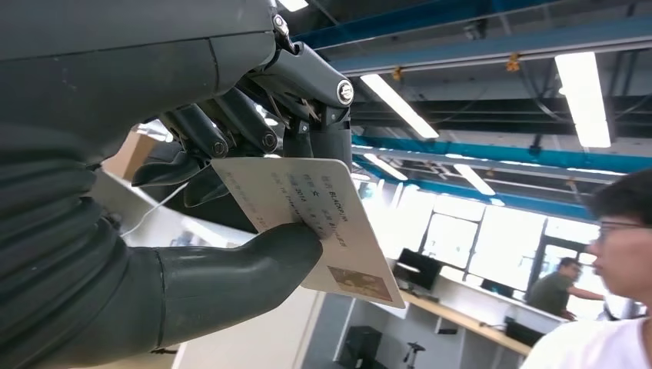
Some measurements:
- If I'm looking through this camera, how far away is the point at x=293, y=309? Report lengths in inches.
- The point at x=293, y=309 sits about 18.9 inches away.
